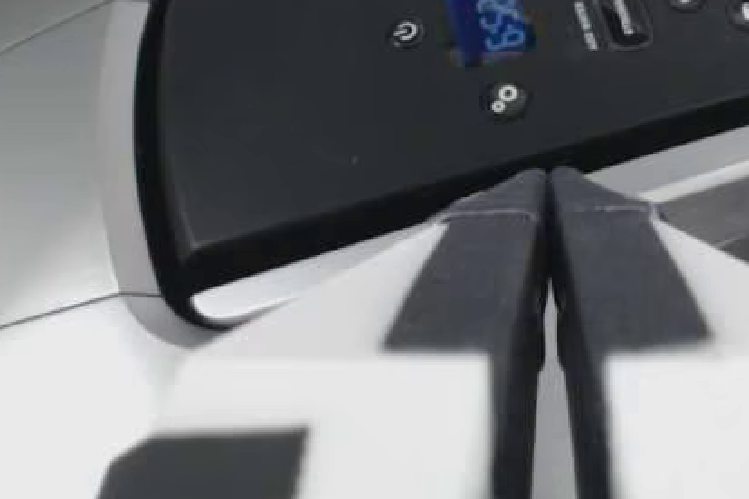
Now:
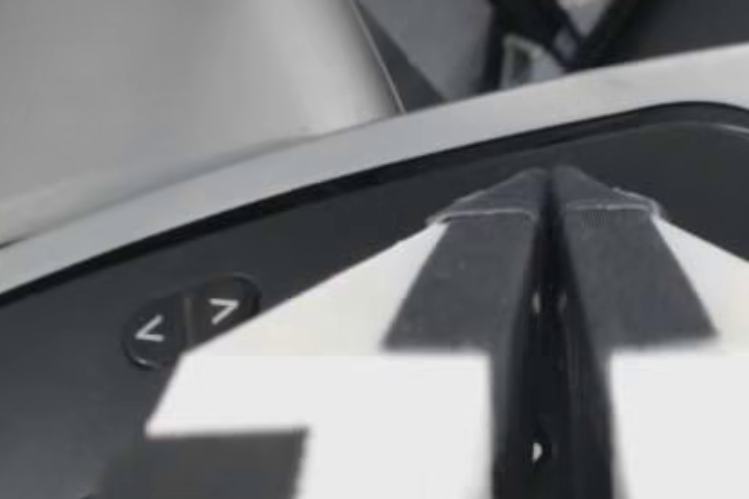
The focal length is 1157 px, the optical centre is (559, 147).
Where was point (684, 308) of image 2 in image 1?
on the gripper
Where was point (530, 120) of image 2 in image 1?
out of view
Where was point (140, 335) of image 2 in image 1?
out of view
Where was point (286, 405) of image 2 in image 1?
on the gripper
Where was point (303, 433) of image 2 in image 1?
on the gripper
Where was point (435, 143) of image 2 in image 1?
out of view
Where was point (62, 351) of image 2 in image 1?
out of view
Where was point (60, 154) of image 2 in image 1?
out of view
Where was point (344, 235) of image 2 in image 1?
out of view
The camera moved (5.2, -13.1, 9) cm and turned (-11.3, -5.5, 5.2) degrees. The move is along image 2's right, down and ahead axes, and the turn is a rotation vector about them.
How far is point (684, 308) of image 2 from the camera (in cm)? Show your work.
Same point in image 1: it moves with the camera, so can't triangulate
Estimated depth: about 7.8 cm
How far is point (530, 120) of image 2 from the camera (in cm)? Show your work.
Same point in image 1: out of view, so can't triangulate
Estimated depth: about 18.2 cm
